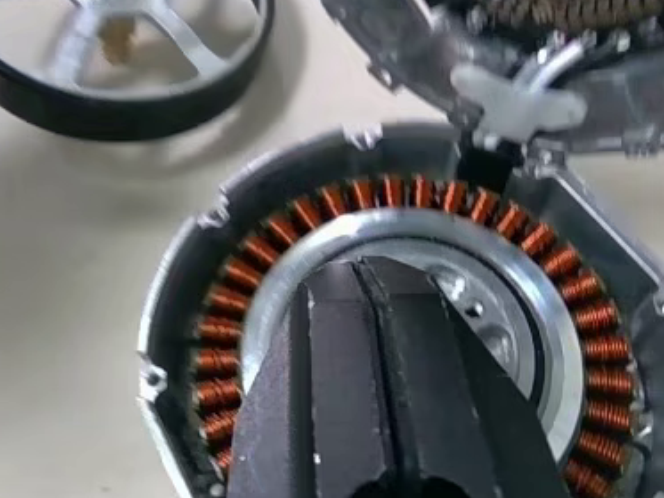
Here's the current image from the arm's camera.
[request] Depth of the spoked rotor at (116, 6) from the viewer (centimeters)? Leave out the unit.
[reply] 16.3
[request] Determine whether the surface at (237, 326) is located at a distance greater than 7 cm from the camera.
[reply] yes
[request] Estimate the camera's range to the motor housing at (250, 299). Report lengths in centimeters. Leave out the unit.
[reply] 12.9
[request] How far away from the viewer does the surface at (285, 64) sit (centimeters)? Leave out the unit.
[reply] 18.7
